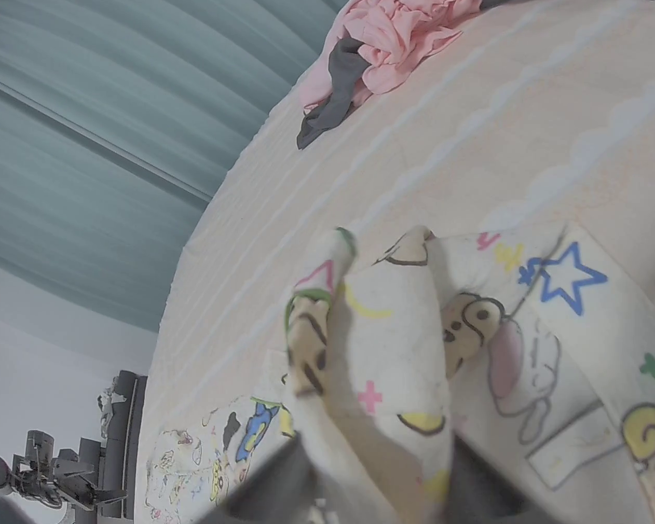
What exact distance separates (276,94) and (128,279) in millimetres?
1735

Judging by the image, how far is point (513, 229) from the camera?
104mm

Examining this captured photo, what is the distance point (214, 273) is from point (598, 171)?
56.8 cm

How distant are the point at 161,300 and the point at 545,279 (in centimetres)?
251.6

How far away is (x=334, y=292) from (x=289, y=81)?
1515 millimetres

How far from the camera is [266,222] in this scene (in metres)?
0.38

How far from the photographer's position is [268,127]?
90.9 centimetres

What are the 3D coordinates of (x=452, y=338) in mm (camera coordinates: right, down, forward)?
(49, 30, 95)

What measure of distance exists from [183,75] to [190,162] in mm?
478

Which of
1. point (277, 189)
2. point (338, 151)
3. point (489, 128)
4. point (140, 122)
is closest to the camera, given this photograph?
point (489, 128)

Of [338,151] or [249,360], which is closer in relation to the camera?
[249,360]

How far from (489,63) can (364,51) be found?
0.512 ft

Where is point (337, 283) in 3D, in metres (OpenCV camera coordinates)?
(0.003, 0.007, 0.088)

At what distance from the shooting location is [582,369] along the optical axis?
6.1cm

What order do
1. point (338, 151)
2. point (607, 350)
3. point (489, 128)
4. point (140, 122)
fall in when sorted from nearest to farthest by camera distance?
point (607, 350), point (489, 128), point (338, 151), point (140, 122)

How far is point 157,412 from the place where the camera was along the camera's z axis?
1.883 feet

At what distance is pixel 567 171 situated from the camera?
0.09 meters

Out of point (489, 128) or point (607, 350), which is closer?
point (607, 350)

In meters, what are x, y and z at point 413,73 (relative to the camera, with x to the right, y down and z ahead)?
(0.086, -0.207, 0.251)

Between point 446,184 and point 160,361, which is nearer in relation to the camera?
point 446,184

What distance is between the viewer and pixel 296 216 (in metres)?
0.30

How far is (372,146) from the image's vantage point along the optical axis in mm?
240

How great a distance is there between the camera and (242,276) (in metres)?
0.37
